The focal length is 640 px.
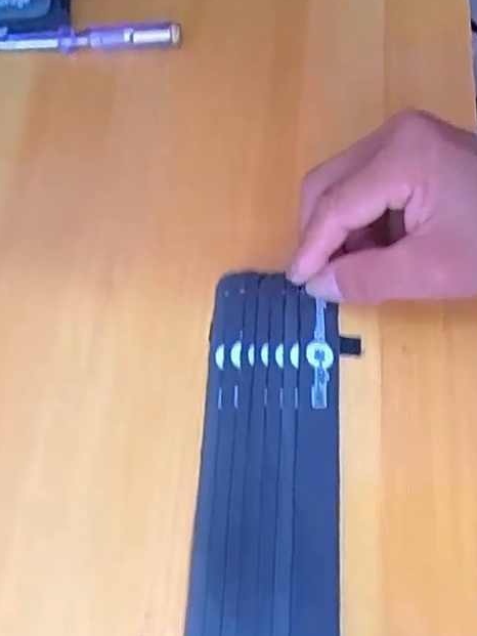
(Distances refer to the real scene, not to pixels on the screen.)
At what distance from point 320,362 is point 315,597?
0.10 metres

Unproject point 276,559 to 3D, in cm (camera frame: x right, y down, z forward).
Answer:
(1.6, 10.0, 26.5)

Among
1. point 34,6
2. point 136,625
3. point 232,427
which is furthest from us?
point 34,6

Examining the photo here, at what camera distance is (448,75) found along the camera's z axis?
2.384 feet

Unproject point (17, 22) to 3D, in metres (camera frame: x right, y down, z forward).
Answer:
(-0.127, -0.171, 0.372)

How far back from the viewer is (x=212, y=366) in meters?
0.29

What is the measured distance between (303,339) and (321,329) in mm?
10

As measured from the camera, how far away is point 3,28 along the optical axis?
1.227 ft

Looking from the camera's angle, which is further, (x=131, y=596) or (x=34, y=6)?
(x=34, y=6)

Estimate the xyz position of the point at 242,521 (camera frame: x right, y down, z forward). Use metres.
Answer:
(0.002, 0.087, 0.272)

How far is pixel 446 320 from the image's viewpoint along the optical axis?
29.3 centimetres

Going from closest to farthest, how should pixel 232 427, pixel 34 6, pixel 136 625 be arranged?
pixel 136 625 → pixel 232 427 → pixel 34 6

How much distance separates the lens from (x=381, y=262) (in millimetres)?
276

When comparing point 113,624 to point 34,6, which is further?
point 34,6

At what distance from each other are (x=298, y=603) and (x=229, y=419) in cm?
8.0

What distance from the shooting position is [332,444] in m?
0.28

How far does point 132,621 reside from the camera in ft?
0.84

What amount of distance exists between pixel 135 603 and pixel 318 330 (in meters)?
0.14

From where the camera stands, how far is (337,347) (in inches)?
11.66

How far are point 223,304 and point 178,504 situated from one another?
9.4 centimetres

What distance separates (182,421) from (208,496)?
0.117 feet

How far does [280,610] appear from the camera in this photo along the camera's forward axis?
10.06 inches
